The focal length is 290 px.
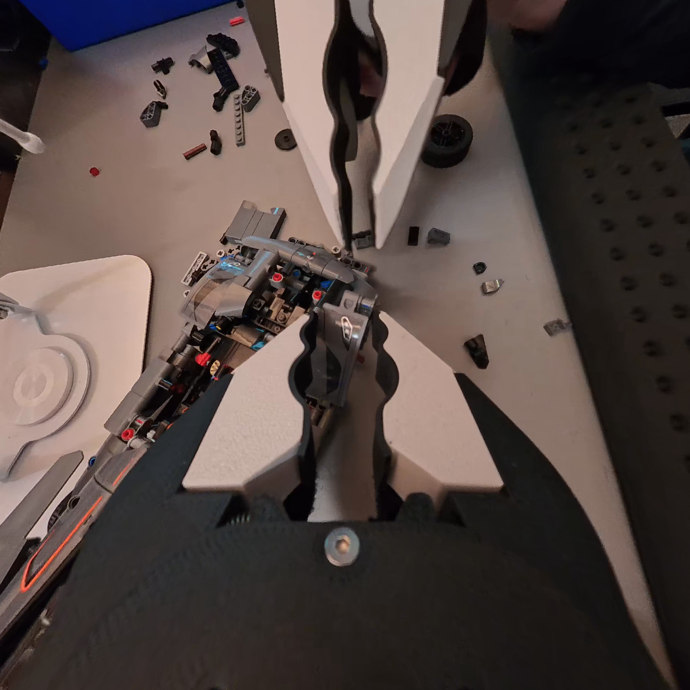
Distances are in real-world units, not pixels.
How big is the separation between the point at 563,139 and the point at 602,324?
0.145m

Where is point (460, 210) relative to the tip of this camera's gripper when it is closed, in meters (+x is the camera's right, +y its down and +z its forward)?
(0.094, -0.095, 0.086)

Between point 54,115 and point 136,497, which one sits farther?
point 54,115

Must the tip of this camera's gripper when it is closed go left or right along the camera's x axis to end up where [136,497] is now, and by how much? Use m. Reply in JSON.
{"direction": "left", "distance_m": 0.044}

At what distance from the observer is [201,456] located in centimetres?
6.8

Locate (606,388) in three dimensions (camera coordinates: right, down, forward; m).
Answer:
(0.164, 0.027, 0.182)

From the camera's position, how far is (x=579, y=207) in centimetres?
20.4

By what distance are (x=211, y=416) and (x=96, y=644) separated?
0.044 m

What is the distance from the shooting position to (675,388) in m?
0.168

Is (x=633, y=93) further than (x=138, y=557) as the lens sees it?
Yes

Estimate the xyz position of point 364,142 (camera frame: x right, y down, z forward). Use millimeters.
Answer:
(18, -186, 266)

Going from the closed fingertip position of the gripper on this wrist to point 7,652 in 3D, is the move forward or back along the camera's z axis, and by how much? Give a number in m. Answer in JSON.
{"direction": "back", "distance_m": 0.038}

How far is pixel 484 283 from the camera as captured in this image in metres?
0.215

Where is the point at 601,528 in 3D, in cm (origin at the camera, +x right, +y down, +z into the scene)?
(15.3, 10.9, 17.3)

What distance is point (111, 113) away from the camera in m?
0.318

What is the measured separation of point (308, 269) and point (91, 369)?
20.3 cm

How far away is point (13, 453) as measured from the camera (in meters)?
0.222

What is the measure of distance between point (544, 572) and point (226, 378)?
0.089m

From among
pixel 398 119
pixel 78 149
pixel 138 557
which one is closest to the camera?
pixel 138 557

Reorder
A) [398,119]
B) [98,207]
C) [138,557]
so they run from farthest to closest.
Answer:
[98,207] > [398,119] > [138,557]

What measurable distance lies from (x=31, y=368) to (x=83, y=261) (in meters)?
0.102

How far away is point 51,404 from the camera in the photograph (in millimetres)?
224

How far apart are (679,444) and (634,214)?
14.9 cm

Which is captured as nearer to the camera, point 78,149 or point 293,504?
point 293,504

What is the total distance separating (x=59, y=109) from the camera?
33.0 cm

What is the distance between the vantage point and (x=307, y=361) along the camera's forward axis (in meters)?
0.105

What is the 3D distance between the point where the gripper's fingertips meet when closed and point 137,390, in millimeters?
135
